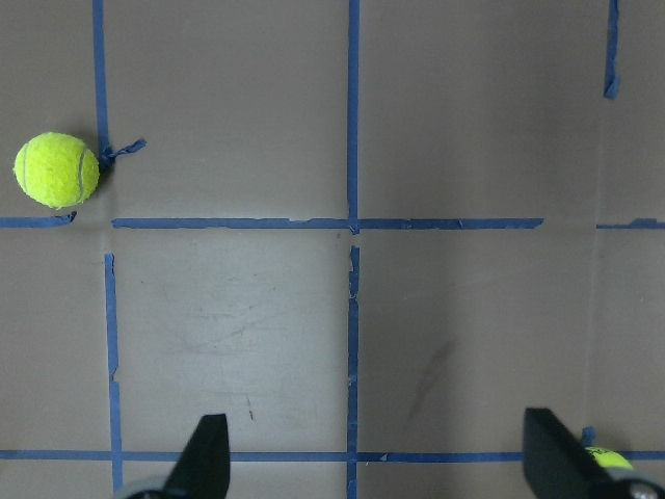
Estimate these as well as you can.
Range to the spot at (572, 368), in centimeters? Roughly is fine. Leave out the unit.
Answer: 49
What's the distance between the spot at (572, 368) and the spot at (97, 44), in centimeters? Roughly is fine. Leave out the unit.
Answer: 56
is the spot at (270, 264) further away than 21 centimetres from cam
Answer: Yep
